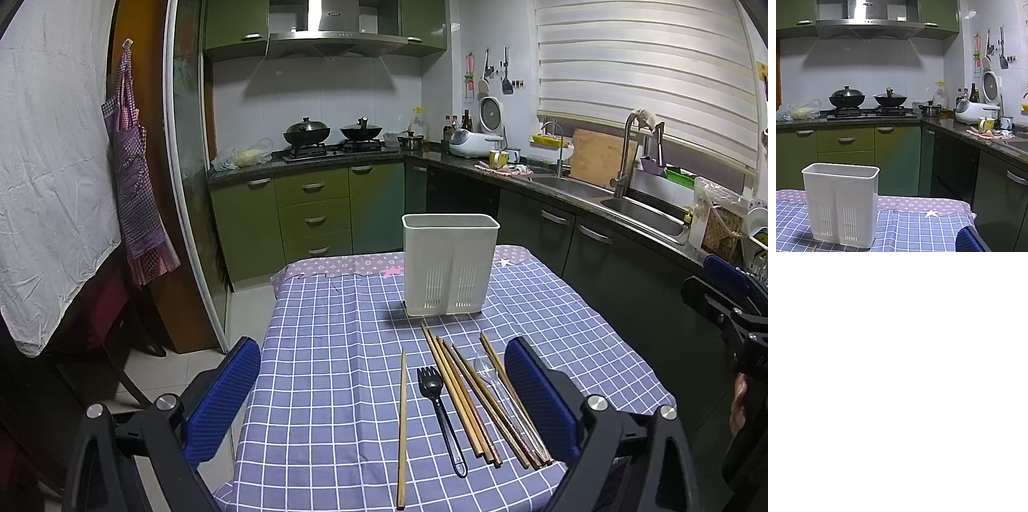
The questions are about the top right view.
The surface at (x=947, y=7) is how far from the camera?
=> About 210.4 cm.
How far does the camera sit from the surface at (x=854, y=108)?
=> About 209.5 cm.
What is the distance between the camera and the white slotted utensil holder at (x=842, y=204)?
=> About 41.2 cm.
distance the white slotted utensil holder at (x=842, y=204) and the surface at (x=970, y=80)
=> About 201.7 cm.
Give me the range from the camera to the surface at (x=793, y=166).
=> About 179.1 cm.
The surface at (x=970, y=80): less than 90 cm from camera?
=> No.
